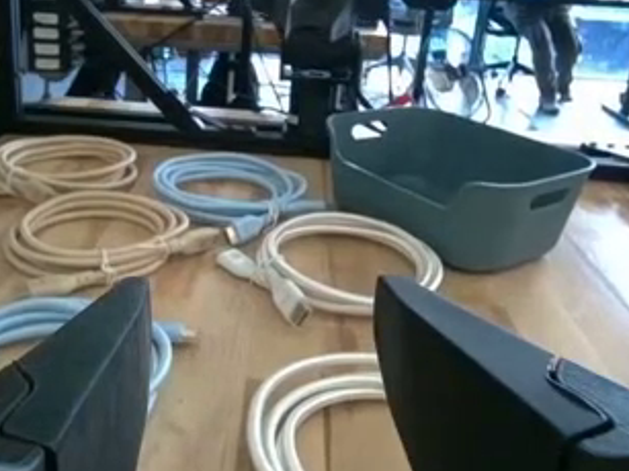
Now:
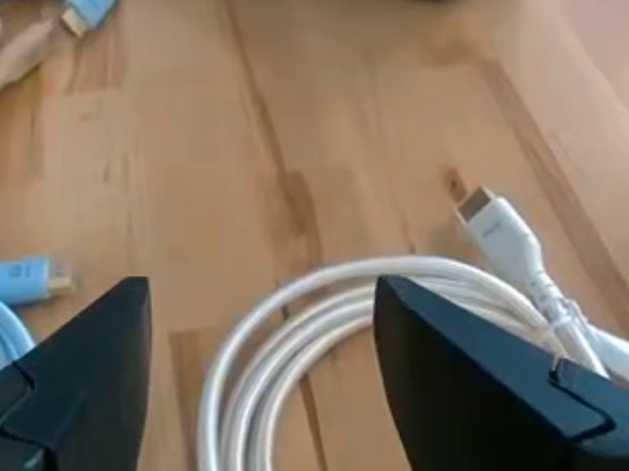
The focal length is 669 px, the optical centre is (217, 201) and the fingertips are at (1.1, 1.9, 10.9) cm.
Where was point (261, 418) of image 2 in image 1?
[291, 418]
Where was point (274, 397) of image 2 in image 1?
[302, 410]
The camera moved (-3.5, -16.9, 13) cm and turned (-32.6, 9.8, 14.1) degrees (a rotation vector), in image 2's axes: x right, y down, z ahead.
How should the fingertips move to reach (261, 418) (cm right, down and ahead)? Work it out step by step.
Same point in image 1: (291, 418)
Lens distortion: small
With the camera's turn undone = (291, 418) rotated by (32.6, -9.8, -14.1) degrees = (176, 19)
Shift in y = 19 - 418 = -399 px
Pixels from centre = 19 - 201 = -182 px
Depth = (focal length · move down - pixels from centre · move ahead) / shift = (669 · (-16.9) - (-182) · 13) / (-399) = (-11306.1 - (-2366)) / (-399) = -8940.1 / (-399) = 22.4 cm
Right of the camera = (x - centre x) · depth / focal length = (261 - 217) · 22.4 / 669 = 1.5 cm
Down from the camera = (y - centre y) · depth / focal length = (418 - 201) · 22.4 / 669 = 7.3 cm
Offset = (right, down, depth) - fingertips = (1.5, 7.3, 22.4) - (1.1, 1.9, 10.9) = (0.4, 5.4, 11.5) cm
Is that point where the fingertips would close? no
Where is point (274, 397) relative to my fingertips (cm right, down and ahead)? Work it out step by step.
Same point in image 1: (302, 410)
Lens distortion: small
With the camera's turn undone = (302, 410) rotated by (32.6, -9.8, -14.1) degrees = (185, 9)
Shift in y = 9 - 397 = -388 px
Pixels from centre = 9 - 201 = -192 px
Depth = (focal length · move down - pixels from centre · move ahead) / shift = (669 · (-16.9) - (-192) · 13) / (-388) = (-11306.1 - (-2496)) / (-388) = -8810.1 / (-388) = 22.7 cm
Right of the camera = (x - centre x) · depth / focal length = (274 - 217) · 22.7 / 669 = 1.9 cm
Down from the camera = (y - centre y) · depth / focal length = (397 - 201) · 22.7 / 669 = 6.7 cm
Offset = (right, down, depth) - fingertips = (1.9, 6.7, 22.7) - (1.1, 1.9, 10.9) = (0.8, 4.8, 11.8) cm
Is that point where the fingertips would close? no
